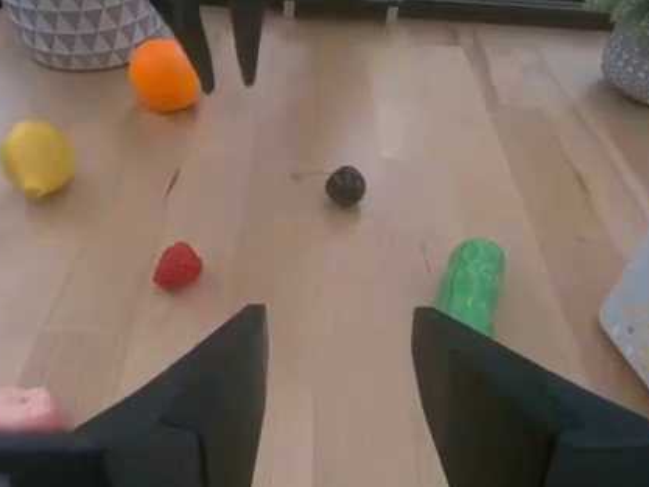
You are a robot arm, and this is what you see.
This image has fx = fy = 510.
the depth at pixel (256, 195)? In inches, please. About 13.4 in
Between pixel (352, 448) and pixel (293, 117), which is at greater depth? Pixel (293, 117)
which is nearer, pixel (164, 162) or pixel (445, 117) Pixel (164, 162)
Estimate depth: pixel (641, 162). In inches, please. About 15.7 in
What is the true 3D distance from pixel (542, 178) to pixel (445, 117)? In inches, please. About 3.7 in
How much is the distance from pixel (641, 162) to pixel (352, 448)? In inches, please. About 12.8 in
